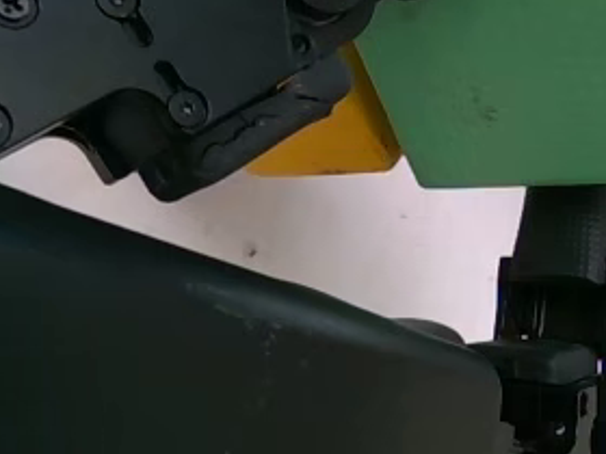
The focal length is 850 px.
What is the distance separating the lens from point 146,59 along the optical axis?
0.081 metres

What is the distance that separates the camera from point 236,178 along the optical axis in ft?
0.864

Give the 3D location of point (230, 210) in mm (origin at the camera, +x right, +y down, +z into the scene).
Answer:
(-21, -5, 262)

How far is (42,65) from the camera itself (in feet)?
0.250

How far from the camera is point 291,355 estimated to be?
7.3cm

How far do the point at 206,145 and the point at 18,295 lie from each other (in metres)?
0.033

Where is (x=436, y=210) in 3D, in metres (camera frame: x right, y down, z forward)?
(0.052, -0.006, 0.328)

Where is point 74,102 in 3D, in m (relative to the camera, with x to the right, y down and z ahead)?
(-0.020, -0.011, 0.078)

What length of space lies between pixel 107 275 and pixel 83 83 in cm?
2.3

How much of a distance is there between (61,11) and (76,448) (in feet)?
0.123

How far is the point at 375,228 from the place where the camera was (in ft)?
1.002

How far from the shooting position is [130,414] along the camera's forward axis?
2.52 inches

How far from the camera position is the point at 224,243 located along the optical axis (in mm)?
262

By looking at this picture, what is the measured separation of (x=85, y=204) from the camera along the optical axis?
0.231 metres

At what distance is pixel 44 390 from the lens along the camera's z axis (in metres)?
0.060
